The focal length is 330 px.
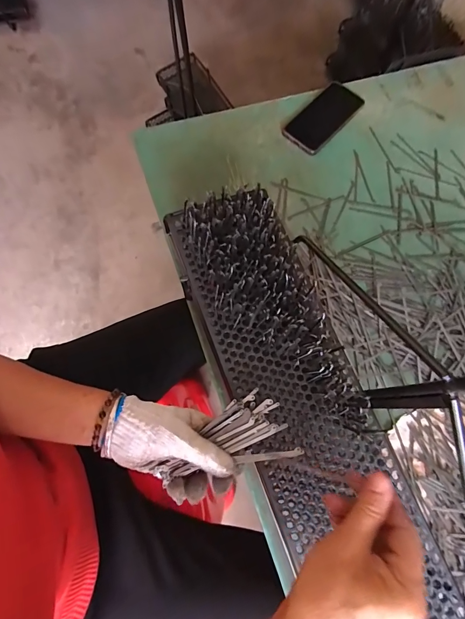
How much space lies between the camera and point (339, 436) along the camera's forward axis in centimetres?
35.9

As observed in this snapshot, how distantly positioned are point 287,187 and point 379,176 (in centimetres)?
16.6

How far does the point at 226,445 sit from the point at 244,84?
5.831 ft

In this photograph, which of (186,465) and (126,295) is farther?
(126,295)

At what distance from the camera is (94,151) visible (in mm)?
1339

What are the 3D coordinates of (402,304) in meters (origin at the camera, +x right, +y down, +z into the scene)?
(0.258, -0.006, 0.505)

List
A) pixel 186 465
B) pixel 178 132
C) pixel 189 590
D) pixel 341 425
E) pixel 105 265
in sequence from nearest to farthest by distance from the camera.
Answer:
1. pixel 186 465
2. pixel 341 425
3. pixel 189 590
4. pixel 178 132
5. pixel 105 265

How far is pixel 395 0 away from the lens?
112.2 centimetres

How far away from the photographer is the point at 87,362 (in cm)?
54.6

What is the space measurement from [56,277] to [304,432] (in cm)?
106.1

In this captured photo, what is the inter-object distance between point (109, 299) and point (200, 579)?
0.920m

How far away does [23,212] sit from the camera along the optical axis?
119.2cm

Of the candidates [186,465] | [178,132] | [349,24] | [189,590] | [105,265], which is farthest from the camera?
[349,24]

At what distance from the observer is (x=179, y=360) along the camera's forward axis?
607mm

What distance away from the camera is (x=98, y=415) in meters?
0.317

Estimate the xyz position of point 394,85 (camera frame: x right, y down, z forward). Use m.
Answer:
(0.312, -0.429, 0.648)

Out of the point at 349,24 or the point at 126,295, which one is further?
the point at 349,24

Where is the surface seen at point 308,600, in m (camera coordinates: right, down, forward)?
(0.052, 0.199, 0.221)

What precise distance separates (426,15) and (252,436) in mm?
1437

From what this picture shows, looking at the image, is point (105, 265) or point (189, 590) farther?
point (105, 265)

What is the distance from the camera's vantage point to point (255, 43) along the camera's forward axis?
1527 mm

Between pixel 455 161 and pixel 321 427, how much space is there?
56.1 centimetres

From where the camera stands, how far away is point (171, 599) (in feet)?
1.324
